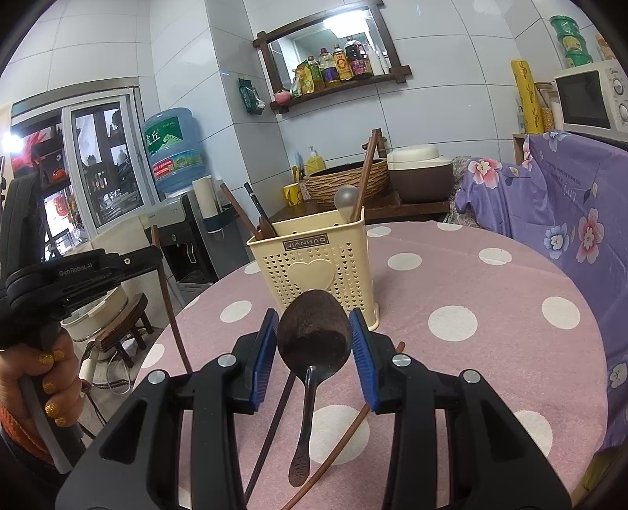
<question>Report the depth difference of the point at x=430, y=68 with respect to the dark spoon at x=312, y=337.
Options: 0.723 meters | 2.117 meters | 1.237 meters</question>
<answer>0.723 meters</answer>
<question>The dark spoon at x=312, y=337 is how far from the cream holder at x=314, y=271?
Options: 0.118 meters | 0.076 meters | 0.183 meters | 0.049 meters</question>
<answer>0.183 meters</answer>
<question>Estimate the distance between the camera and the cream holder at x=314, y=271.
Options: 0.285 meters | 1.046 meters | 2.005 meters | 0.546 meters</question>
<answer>0.285 meters</answer>
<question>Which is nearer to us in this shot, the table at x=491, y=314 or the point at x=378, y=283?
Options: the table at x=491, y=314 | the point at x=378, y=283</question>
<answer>the table at x=491, y=314</answer>
